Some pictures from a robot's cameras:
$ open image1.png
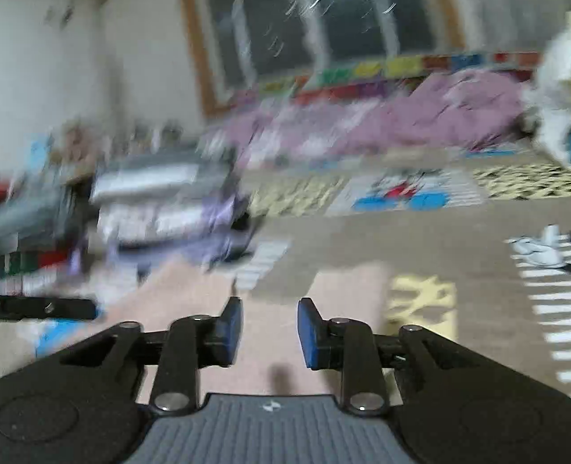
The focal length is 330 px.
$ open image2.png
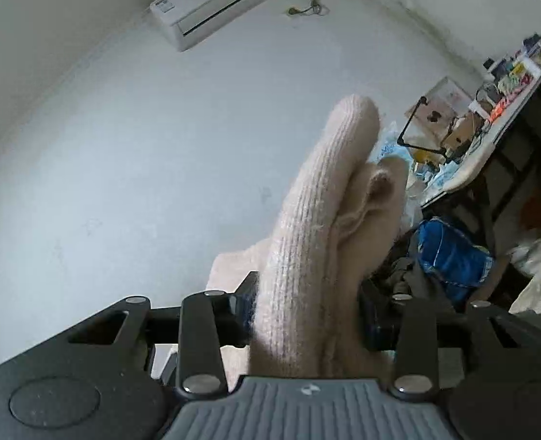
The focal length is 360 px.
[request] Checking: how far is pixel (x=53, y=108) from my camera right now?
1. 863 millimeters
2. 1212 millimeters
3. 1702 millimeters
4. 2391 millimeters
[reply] 3. 1702 millimeters
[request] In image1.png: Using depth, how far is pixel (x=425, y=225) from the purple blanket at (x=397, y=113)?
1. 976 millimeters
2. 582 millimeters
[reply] 1. 976 millimeters
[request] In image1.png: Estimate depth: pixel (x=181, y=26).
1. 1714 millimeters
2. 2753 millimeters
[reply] 1. 1714 millimeters
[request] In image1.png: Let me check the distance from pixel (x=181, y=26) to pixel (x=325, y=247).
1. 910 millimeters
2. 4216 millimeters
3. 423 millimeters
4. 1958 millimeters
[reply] 4. 1958 millimeters
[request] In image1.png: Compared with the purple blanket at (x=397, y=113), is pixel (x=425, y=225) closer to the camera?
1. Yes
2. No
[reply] 1. Yes
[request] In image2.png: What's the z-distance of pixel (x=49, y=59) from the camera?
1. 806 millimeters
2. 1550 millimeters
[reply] 2. 1550 millimeters
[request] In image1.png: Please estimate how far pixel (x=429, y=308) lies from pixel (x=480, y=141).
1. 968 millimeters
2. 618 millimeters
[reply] 1. 968 millimeters
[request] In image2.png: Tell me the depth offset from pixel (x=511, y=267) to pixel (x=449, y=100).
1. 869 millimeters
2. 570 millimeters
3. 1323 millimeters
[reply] 2. 570 millimeters
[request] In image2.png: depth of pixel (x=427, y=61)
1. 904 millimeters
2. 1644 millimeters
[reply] 2. 1644 millimeters
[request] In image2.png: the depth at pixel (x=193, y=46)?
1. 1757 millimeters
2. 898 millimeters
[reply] 1. 1757 millimeters
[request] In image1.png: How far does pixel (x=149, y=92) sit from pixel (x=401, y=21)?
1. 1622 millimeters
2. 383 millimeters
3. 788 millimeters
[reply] 1. 1622 millimeters
